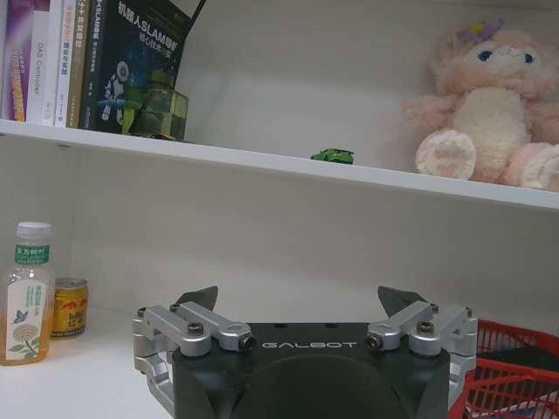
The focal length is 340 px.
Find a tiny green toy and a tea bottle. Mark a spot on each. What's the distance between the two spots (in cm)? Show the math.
Tiny green toy: at (333, 157), depth ≈ 45.3 cm
Tea bottle: at (25, 292), depth ≈ 47.8 cm
Offset across the image ≈ 46.5 cm
Depth offset = 47.8 - 45.3 = 2.5 cm
Straight-line distance = √(offset across the image² + depth offset²) = √(46.5² + 2.5²) = 46.6 cm
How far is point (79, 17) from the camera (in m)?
0.486
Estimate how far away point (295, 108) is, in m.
0.640
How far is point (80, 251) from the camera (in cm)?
71.1
